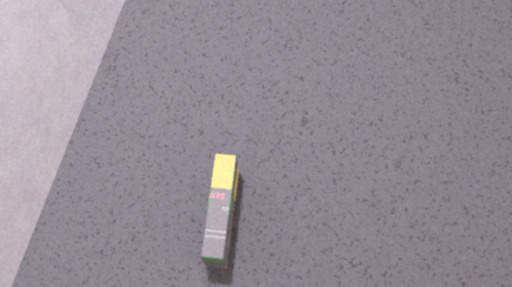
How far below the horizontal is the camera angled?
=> 69 degrees
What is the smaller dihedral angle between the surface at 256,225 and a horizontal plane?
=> 0 degrees
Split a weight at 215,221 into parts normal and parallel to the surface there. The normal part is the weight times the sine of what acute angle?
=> 90 degrees
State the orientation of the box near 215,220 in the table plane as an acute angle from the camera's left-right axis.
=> 84 degrees
